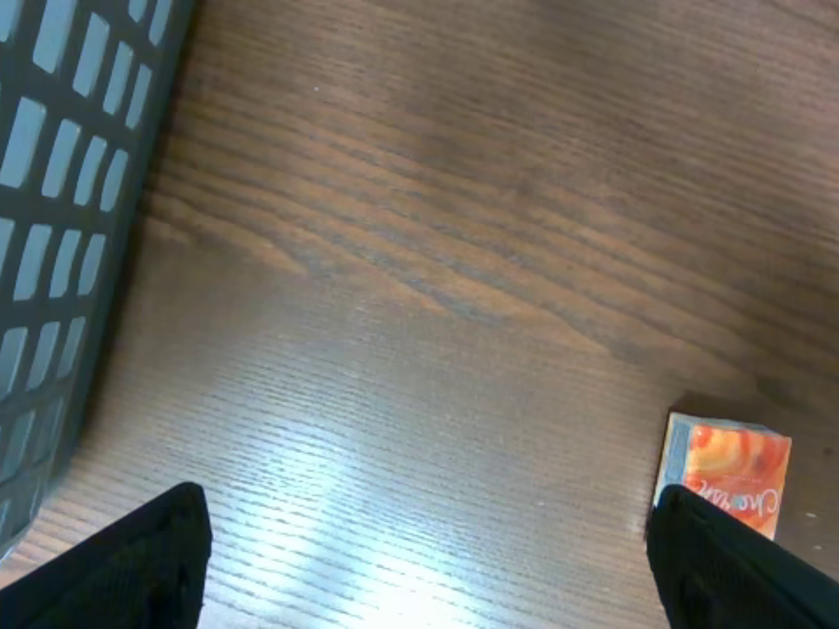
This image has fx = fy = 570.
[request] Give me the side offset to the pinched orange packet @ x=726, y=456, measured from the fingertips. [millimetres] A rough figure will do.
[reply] Right by 143 millimeters.
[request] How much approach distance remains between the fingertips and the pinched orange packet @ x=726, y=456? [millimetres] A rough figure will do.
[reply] 141 millimeters.
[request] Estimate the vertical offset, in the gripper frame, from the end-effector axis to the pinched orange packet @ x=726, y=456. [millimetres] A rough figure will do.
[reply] Down by 106 millimeters.
